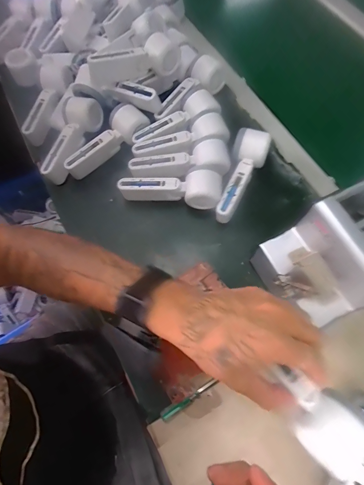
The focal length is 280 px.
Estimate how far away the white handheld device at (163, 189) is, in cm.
45.2
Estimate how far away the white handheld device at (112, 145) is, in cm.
48.1
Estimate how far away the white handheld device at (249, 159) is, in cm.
45.0
